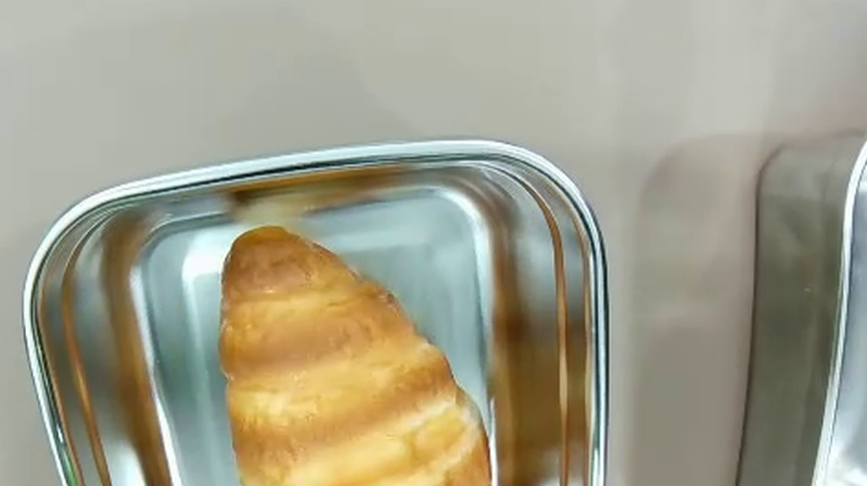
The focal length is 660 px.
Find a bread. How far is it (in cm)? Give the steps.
Position in the image: (361, 448)
Opposite edges: (238, 463), (482, 426)
Size in the image = √((482 - 238)² + (463 - 426)²) = 247 px
Real size ≈ 6.3 cm
Depth = focal length · real size / size in the image = 660 · 6.3 / 247 = 16.8 cm
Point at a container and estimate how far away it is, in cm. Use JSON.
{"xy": [478, 234], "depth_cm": 18.3}
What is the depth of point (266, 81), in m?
0.176
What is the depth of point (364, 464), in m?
0.156
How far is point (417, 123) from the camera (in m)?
0.182
